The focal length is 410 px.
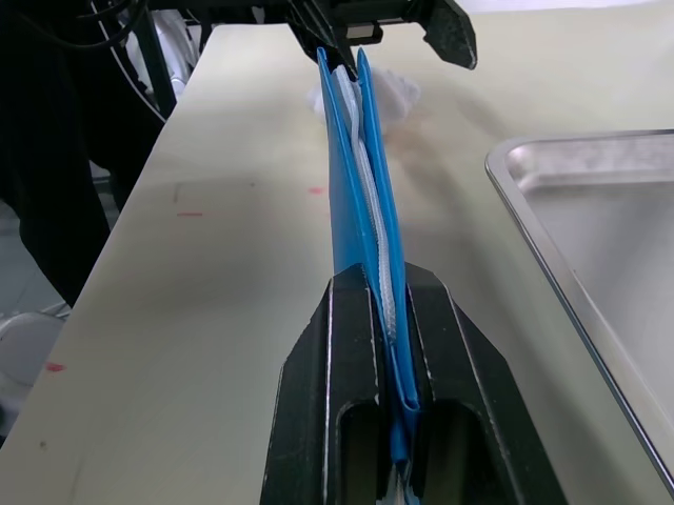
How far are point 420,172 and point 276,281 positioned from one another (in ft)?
0.449

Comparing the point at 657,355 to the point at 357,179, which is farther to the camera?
the point at 657,355

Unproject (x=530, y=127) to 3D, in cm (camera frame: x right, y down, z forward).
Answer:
(16.0, -10.2, 34.3)

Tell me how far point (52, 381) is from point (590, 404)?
21.1 cm

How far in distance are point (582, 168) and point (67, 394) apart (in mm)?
318

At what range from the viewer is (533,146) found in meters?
0.277

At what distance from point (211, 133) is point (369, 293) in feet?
1.035

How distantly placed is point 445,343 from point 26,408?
0.172 meters

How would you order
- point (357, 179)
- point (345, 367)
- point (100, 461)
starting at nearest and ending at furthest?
point (345, 367), point (357, 179), point (100, 461)

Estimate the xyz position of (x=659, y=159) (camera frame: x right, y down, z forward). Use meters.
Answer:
(0.219, -0.061, 0.277)

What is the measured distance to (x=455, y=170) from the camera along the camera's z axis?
286mm

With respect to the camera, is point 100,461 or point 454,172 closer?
point 100,461

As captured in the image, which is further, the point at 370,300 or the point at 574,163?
the point at 574,163

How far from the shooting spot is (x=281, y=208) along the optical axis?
25.6 cm

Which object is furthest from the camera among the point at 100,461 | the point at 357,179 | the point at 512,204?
the point at 512,204

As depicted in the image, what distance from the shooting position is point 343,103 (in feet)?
0.400

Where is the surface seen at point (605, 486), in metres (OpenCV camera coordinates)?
(0.085, 0.076, 0.129)

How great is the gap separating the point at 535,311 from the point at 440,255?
2.08 inches

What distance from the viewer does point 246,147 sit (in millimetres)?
326

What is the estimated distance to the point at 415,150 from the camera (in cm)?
30.9

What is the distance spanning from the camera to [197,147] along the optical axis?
1.077ft

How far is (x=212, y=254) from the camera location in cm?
22.5

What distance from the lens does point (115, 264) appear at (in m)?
0.221
